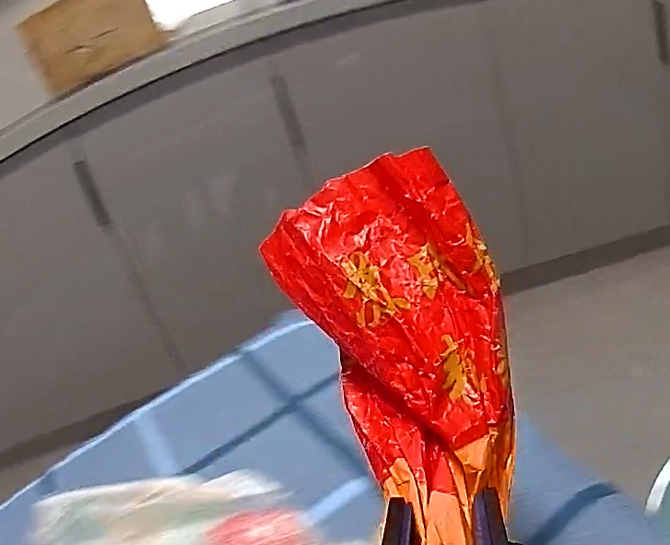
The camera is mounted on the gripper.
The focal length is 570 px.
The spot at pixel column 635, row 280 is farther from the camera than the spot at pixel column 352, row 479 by 89.0 centimetres.
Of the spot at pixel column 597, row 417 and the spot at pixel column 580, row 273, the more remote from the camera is the spot at pixel column 580, row 273.
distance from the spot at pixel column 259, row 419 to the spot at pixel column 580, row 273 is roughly 110.8 centimetres
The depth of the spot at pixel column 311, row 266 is 14.3 centimetres.
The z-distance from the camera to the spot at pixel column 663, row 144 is 115.2 centimetres.
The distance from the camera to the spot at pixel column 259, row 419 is 40.7 centimetres.
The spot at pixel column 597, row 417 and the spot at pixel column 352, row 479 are 75.5 centimetres apart.
